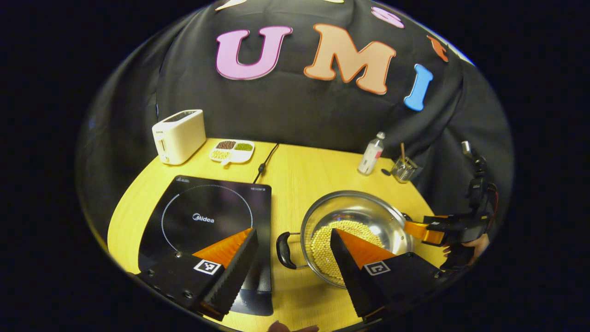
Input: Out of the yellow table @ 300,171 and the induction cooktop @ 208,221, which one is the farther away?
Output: yellow table
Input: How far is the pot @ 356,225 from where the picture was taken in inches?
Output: 12.2
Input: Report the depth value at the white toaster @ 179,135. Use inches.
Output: 14.2
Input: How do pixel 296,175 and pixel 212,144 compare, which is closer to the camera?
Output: pixel 296,175
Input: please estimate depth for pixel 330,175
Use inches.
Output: 19.5
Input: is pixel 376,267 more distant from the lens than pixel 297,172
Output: nope
